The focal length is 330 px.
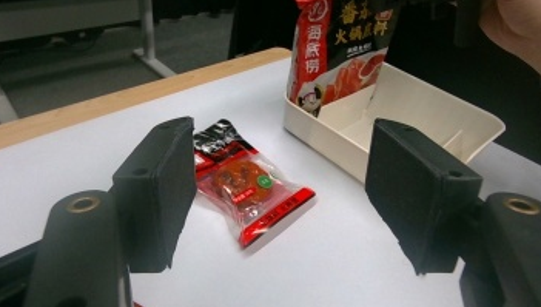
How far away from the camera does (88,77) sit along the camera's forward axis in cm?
171.5

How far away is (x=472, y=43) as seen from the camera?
1.377ft

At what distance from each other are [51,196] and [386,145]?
0.336m

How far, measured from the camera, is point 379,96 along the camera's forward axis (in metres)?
0.485

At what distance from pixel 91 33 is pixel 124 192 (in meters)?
2.312

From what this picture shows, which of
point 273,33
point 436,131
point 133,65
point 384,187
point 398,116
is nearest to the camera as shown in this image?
point 384,187

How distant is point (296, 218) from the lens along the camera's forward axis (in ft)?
1.149

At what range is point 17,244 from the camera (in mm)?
276

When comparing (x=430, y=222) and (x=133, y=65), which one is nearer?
(x=430, y=222)

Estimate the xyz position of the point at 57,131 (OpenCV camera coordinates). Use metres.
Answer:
(-0.257, -0.026, 0.394)

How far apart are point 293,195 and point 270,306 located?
0.121 m

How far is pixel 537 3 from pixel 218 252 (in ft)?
1.286

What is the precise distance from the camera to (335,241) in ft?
1.104

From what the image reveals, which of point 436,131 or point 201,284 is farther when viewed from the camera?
point 436,131

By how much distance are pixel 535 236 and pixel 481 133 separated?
0.397 metres

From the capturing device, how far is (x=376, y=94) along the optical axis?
1.599ft

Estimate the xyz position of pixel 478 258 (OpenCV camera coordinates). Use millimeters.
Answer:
(45, 23, 73)

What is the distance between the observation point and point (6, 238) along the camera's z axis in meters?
0.279

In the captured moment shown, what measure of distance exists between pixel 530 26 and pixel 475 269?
0.389 metres

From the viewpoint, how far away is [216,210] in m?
0.341

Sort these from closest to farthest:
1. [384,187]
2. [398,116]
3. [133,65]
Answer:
[384,187] → [398,116] → [133,65]

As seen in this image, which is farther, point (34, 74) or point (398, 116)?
point (34, 74)

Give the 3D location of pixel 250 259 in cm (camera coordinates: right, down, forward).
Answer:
(-1.8, 9.7, 30.4)
